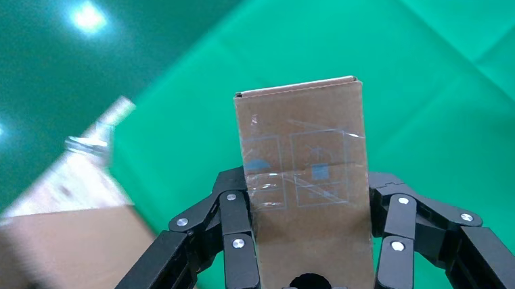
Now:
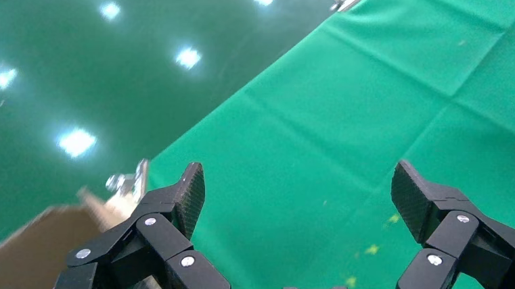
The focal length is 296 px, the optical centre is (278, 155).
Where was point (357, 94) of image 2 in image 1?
[356, 51]
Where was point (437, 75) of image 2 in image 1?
[465, 29]
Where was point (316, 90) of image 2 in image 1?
[307, 41]
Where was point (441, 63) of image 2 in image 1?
[476, 10]
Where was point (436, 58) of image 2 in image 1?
[471, 1]
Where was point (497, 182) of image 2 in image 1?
[491, 176]
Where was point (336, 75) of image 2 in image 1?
[335, 21]
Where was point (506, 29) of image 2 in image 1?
out of view
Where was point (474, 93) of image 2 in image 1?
[505, 59]
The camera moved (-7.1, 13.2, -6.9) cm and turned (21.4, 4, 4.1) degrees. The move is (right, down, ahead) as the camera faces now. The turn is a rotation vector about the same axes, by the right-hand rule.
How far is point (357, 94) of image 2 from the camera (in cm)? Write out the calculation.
Same point in image 1: (356, 51)
Lens distortion: small
Corrected for the turn = (356, 51) rotated by (-21.4, -4, -4.1) degrees = (327, 162)
Parallax in y = 162 - 94 = 68 px
Pixels from centre = 162 - 155 = 7 px
Depth = (focal length * move down - pixels from centre * move ahead) / parallax = (296 * 13.2 - 7 * (-6.9)) / 68 = (3907.2 - (-48.3)) / 68 = 3955.5 / 68 = 58.2 cm
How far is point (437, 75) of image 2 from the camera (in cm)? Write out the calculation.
Same point in image 1: (465, 29)
Lens distortion: small
Corrected for the turn = (465, 29) rotated by (-21.4, -4, -4.1) degrees = (419, 138)
Parallax in y = 138 - 75 = 63 px
Pixels from centre = 138 - 155 = -17 px
Depth = (focal length * move down - pixels from centre * move ahead) / parallax = (296 * 13.2 - (-17) * (-6.9)) / 63 = (3907.2 - 117.3) / 63 = 3789.9 / 63 = 60.2 cm
